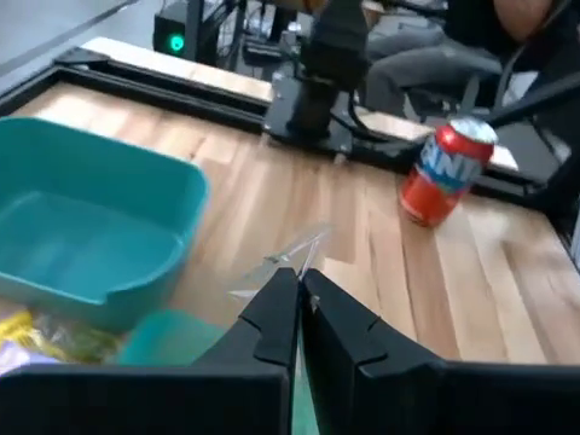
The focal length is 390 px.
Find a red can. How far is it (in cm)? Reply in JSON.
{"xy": [457, 152], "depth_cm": 41.0}
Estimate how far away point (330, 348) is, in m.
0.073
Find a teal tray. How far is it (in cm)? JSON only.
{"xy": [57, 224], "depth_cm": 36.4}
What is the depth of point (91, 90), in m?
0.565
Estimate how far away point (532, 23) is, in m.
1.505
